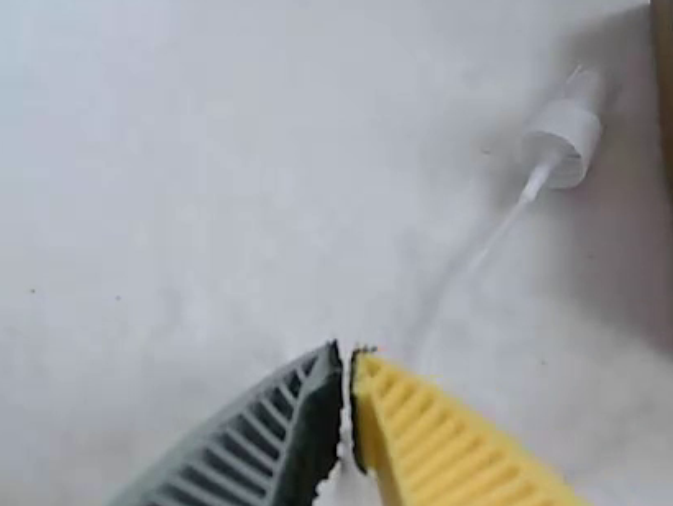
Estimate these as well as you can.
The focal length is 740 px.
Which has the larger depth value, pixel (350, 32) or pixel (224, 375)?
pixel (350, 32)
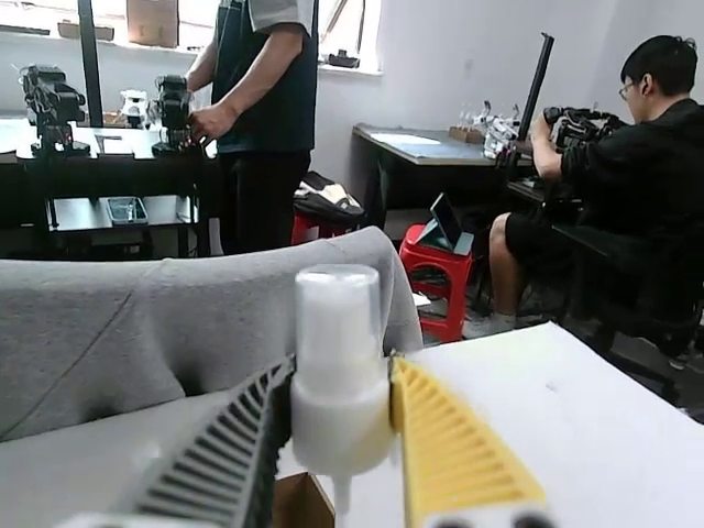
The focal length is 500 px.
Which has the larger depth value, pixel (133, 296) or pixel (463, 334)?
pixel (463, 334)
